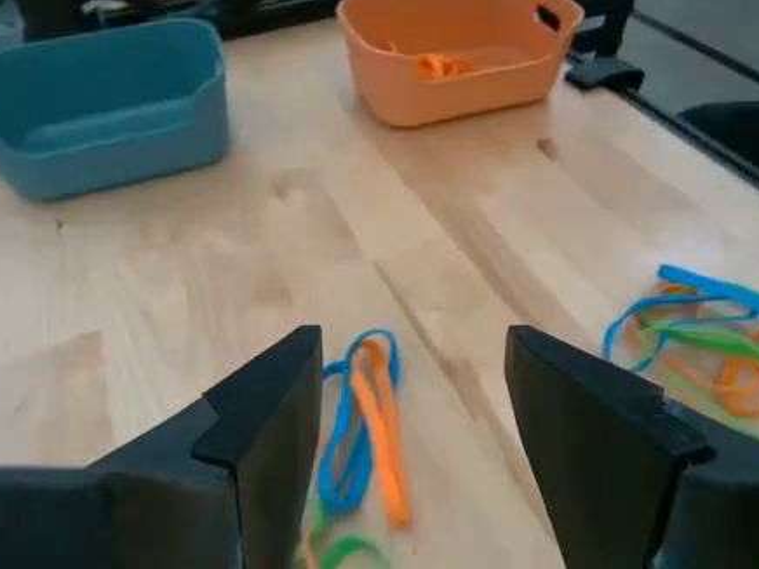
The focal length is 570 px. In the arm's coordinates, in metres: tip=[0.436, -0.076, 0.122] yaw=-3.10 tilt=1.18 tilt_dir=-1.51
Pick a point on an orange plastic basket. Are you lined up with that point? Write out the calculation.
Orange plastic basket: pixel (456, 53)
Going straight down, the gripper lands: below the picture
Offset right in the picture ≈ 0.055 m
Offset up in the picture ≈ 0.371 m
Picture right, in the arm's axes = (cos(yaw), sin(yaw)) = (cos(-3.10), sin(-3.10)) = (-0.999, -0.042)
Picture up, in the arm's axes = (-sin(yaw), cos(yaw)) = (0.042, -0.999)
Move = offset right * picture right + offset up * picture up = 0.055 * (-0.999, -0.042) + 0.371 * (0.042, -0.999) = (-0.039, -0.373) m
Target = tip + move = (0.436, -0.076) + (-0.039, -0.373) = (0.397, -0.449) m
Distance to move = sqrt((-0.039)^2 + (-0.373)^2) = 0.375 m
Lined up (within 0.02 m)? 0.375 >= 0.02, so no
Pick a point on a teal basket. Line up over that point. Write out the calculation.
Teal basket: pixel (89, 110)
Going straight down, the gripper lands: below the picture
Offset right in the picture ≈ -0.209 m
Offset up in the picture ≈ 0.291 m
Picture right, in the arm's axes = (cos(yaw), sin(yaw)) = (cos(-3.10), sin(-3.10)) = (-0.999, -0.042)
Picture up, in the arm's axes = (-sin(yaw), cos(yaw)) = (0.042, -0.999)
Move = offset right * picture right + offset up * picture up = -0.209 * (-0.999, -0.042) + 0.291 * (0.042, -0.999) = (0.221, -0.282) m
Target = tip + move = (0.436, -0.076) + (0.221, -0.282) = (0.657, -0.358) m
Distance to move = sqrt(0.221^2 + (-0.282)^2) = 0.358 m
Lined up already (within 0.02 m)? 0.358 >= 0.02, so no
